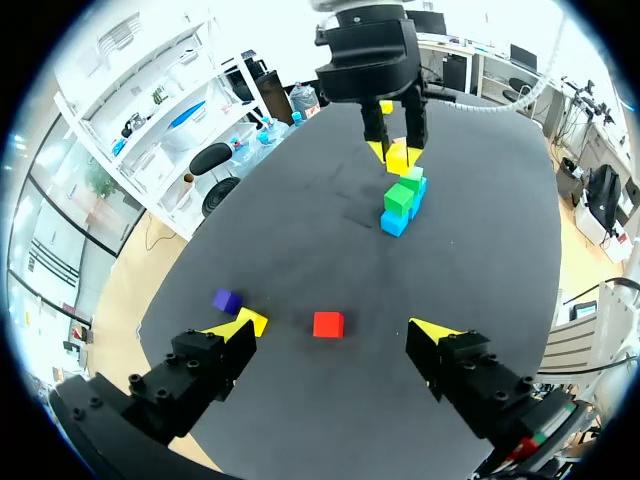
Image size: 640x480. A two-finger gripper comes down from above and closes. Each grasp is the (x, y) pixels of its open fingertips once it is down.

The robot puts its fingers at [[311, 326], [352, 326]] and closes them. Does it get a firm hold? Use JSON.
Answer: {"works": true}

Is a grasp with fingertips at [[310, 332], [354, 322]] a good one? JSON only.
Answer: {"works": true}

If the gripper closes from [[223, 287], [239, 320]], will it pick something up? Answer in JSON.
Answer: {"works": true}

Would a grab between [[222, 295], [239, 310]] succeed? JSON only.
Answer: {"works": true}

